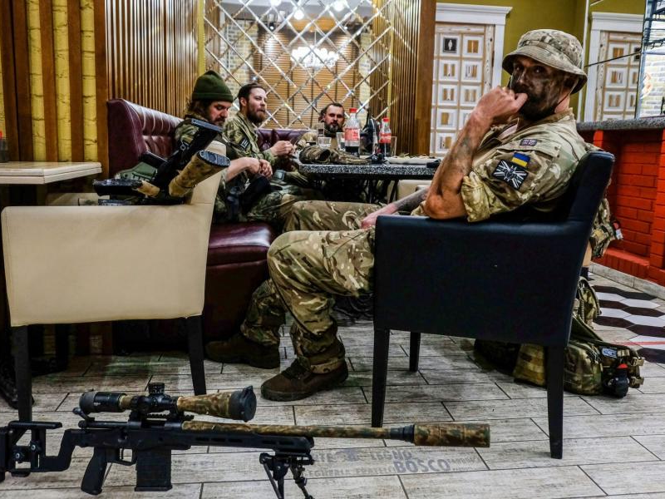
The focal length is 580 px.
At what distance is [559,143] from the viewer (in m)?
1.40

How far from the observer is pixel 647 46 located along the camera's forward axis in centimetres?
470

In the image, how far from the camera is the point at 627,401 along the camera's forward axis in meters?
1.84

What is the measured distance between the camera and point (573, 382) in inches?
73.9

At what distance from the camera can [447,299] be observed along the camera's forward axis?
147 centimetres

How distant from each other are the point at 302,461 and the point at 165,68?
9.18ft

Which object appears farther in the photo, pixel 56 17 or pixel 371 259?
pixel 56 17

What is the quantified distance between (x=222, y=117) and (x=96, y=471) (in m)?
1.99

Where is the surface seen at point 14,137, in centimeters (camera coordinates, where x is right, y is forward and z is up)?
(-113, 207, 40)

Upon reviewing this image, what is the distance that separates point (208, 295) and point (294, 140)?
2.26 meters

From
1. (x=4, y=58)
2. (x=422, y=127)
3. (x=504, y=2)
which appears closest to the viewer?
(x=4, y=58)

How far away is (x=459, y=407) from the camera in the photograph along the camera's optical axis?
1777 millimetres

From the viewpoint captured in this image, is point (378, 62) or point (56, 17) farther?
point (378, 62)

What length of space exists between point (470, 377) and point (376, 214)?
666 millimetres

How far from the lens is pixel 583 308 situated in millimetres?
2065

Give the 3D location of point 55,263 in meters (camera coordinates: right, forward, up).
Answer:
(-0.73, 1.53, -0.04)

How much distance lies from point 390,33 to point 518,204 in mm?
4297

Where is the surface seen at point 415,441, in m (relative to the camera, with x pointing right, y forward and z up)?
(0.14, 1.00, -0.33)

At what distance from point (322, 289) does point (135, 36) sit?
5.20 feet

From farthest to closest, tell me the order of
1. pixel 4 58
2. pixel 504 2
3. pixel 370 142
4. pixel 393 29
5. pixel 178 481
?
pixel 504 2 → pixel 393 29 → pixel 370 142 → pixel 4 58 → pixel 178 481

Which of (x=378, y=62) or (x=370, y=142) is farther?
(x=378, y=62)

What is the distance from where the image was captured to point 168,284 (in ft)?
5.33

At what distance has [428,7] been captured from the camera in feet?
13.6
